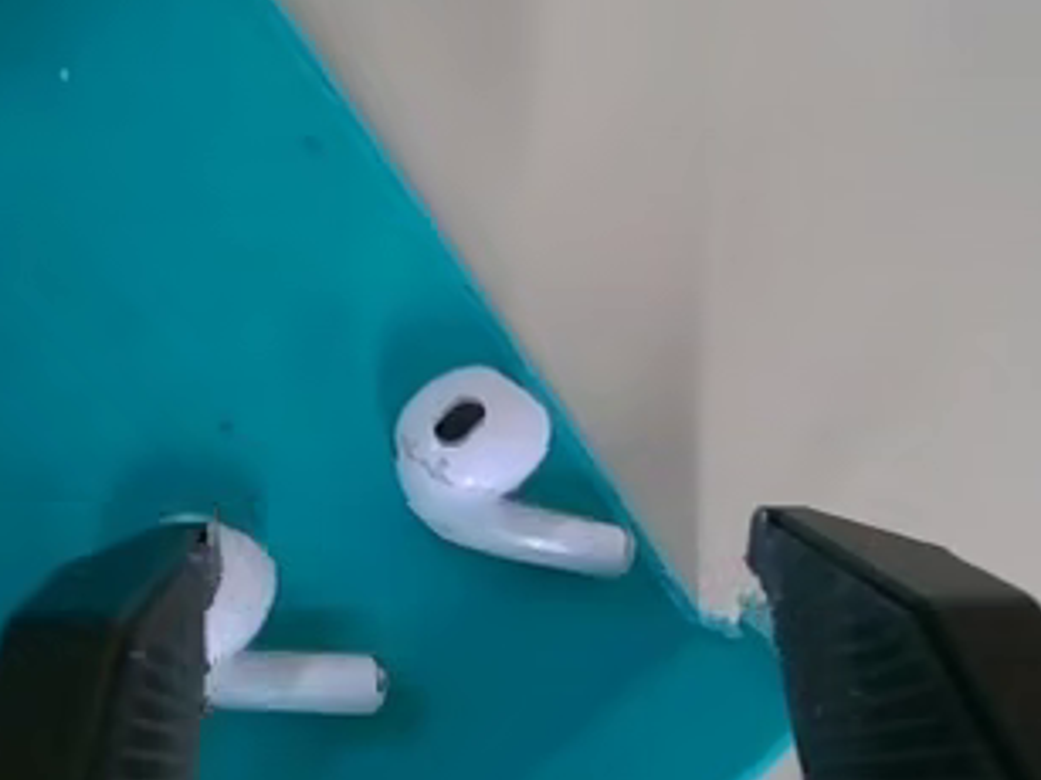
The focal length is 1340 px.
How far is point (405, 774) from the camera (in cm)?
15.3
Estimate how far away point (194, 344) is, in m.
0.15
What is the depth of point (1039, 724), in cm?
6.8
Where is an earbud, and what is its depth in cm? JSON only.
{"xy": [473, 439], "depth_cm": 14.9}
